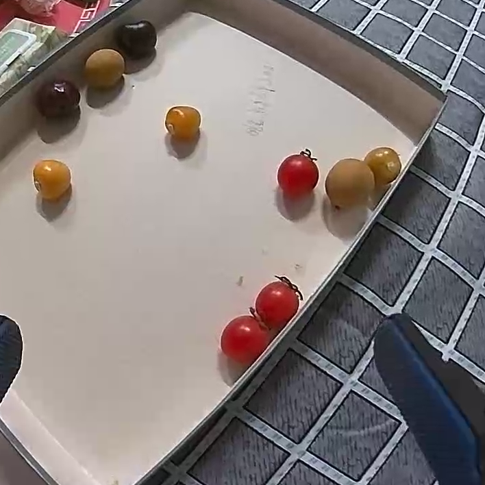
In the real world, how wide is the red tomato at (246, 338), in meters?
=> The width across the red tomato at (246, 338) works out to 0.021 m.
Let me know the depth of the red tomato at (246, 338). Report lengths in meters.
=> The range from the camera to the red tomato at (246, 338) is 0.182 m.
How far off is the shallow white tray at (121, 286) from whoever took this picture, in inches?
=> Looking through the camera, the shallow white tray at (121, 286) is about 8.4 in away.
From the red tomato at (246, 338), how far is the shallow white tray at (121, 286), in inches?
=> The straight-line distance between the red tomato at (246, 338) and the shallow white tray at (121, 286) is 2.8 in.
